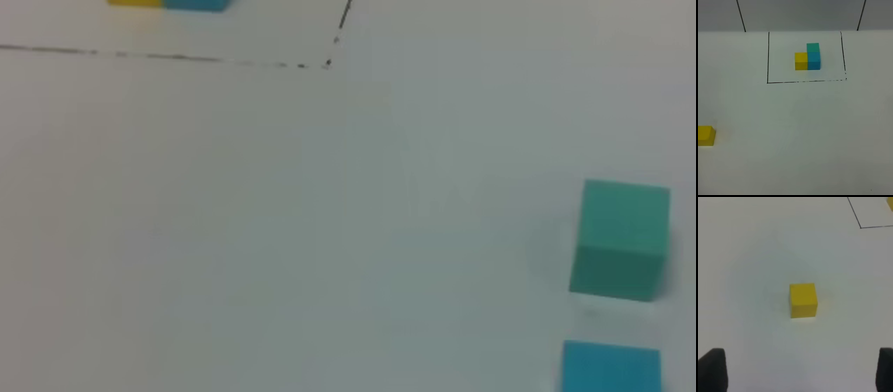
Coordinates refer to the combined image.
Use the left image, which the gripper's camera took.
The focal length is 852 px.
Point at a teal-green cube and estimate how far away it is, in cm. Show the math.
Location: (620, 240)
Edges: (615, 295), (630, 185)
Size in pixels = √((630 - 615)² + (295 - 185)²) = 111 px
True size ≈ 5.2 cm
Distance from the camera = focal length × true size / size in pixels = 852 × 5.2 / 111 = 39.9 cm
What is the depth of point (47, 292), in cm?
42.8
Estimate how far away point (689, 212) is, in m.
0.44
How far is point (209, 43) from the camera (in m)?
0.53
